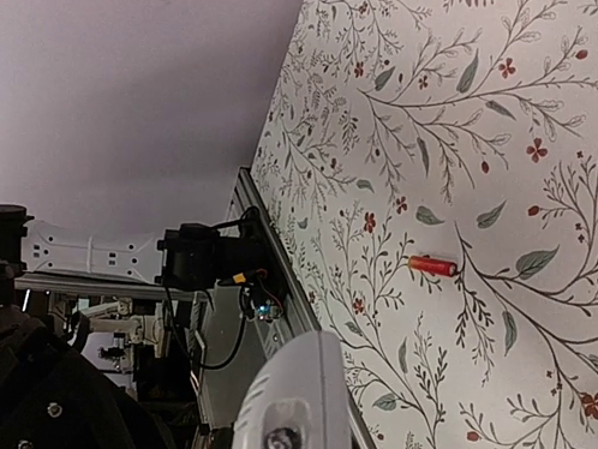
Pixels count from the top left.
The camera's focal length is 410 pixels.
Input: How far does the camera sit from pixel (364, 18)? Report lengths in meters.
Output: ~0.402 m
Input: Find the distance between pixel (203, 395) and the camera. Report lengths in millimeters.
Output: ~876 mm
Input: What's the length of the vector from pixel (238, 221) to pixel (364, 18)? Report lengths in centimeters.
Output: ~36.8 cm
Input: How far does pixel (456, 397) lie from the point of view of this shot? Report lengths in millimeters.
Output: ~248 mm
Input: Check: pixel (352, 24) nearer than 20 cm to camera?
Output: Nope
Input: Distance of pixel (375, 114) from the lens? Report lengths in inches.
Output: ~14.8 in
